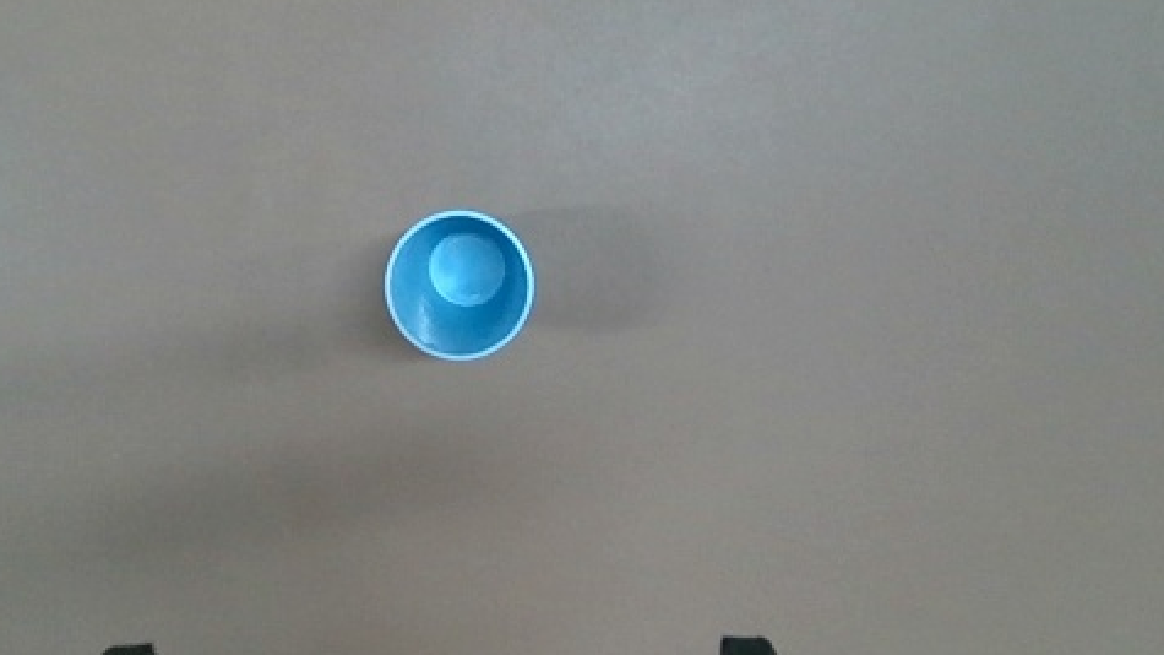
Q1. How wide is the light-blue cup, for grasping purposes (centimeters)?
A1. 8.6 cm.

